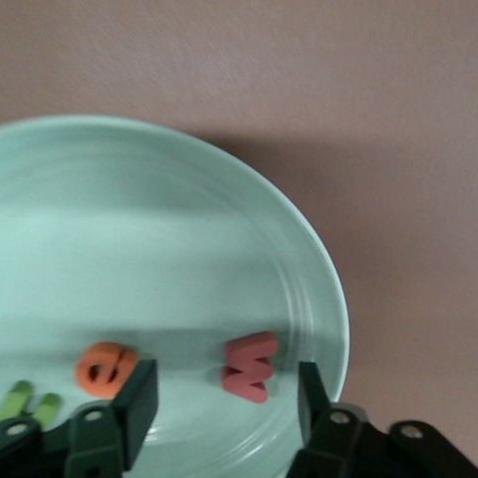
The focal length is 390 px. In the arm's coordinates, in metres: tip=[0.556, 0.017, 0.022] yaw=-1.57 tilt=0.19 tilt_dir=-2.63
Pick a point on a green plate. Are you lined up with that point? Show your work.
Green plate: at (133, 250)
Where the gripper would land: (228, 358)
Error right in the picture ≈ -0.040 m
Error up in the picture ≈ 0.052 m
Picture right, in the arm's axes = (cos(yaw), sin(yaw)) = (cos(-1.57), sin(-1.57)) = (0.001, -1.000)
Picture up, in the arm's axes = (-sin(yaw), cos(yaw)) = (1.000, 0.001)
Move = error right × picture right + error up × picture up = -0.040 × (0.001, -1.000) + 0.052 × (1.000, 0.001) = (0.052, 0.040) m
New position = tip + move = (0.556, 0.017) + (0.052, 0.040) = (0.608, 0.057) m
Length of the move = √(0.052² + 0.040²) = 0.066 m
Lined up (within 0.02 m)? 0.066 ≥ 0.02, so no
